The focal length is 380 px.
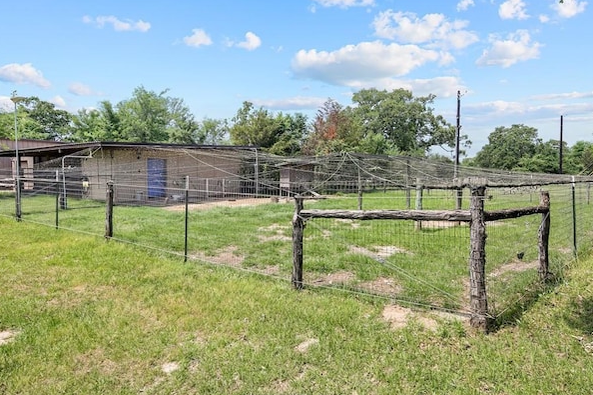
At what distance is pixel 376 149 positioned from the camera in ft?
96.1

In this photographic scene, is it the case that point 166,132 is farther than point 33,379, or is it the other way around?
point 166,132

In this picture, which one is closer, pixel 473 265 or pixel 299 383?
pixel 299 383

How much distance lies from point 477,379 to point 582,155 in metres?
51.2

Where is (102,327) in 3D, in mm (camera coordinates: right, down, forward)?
(-1811, 1209, 3568)

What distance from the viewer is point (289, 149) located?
1121 inches

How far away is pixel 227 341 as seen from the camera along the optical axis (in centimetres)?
327

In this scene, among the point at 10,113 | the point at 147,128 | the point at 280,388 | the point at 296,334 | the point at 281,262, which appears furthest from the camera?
the point at 147,128

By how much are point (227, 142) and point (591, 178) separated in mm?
38578

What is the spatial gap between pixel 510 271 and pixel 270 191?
1468 cm

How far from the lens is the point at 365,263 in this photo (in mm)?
5494

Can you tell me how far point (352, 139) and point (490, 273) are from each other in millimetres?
24074

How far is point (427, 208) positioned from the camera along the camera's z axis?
12.1 meters

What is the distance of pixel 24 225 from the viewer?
863 cm

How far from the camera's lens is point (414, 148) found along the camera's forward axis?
39363 millimetres

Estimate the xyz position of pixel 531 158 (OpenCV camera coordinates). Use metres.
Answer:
(27.62, -4.58, 44.78)

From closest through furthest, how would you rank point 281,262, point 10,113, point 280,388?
point 280,388 → point 281,262 → point 10,113

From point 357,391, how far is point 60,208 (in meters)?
11.9

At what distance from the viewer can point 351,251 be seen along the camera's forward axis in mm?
6184

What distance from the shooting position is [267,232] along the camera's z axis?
8.05 m

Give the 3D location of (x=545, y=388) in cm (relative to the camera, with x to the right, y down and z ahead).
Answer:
(165, 126, 254)

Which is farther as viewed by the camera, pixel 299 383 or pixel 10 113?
pixel 10 113

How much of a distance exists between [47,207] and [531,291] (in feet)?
41.9
